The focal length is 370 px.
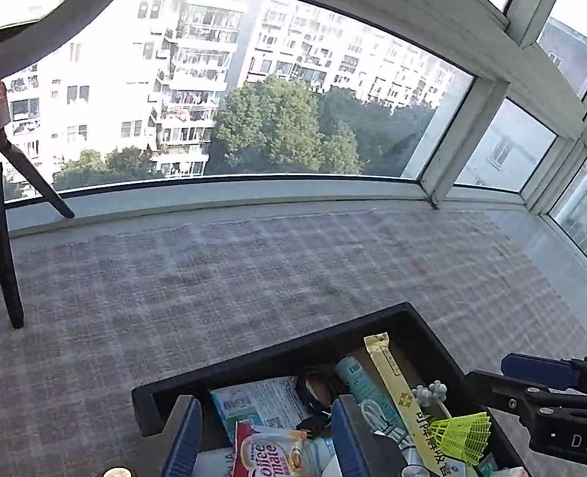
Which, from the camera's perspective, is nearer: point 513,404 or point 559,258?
point 513,404

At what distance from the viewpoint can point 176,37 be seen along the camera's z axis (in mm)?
365

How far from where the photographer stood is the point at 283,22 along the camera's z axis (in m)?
0.416

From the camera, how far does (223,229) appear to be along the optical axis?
48.4 centimetres

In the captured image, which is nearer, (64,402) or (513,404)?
(513,404)

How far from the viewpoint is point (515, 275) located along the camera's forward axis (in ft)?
2.332

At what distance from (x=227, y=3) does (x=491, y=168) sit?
87.5 cm

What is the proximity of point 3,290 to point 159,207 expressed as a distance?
231 mm

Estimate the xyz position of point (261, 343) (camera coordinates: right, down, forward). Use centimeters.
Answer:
(-3.2, 10.6, 36.4)

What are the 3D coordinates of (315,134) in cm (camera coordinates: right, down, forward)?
(3.6, -16.7, 57.6)

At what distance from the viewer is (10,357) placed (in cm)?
25.2

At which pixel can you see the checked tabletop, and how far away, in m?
(211, 272), 0.418 m

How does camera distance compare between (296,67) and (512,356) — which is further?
(296,67)

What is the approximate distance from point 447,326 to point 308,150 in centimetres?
34.3

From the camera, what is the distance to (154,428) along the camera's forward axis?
0.217m

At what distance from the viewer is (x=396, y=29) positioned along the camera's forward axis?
470mm

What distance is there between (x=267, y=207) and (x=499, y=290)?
46.3cm

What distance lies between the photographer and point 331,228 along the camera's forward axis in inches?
22.52
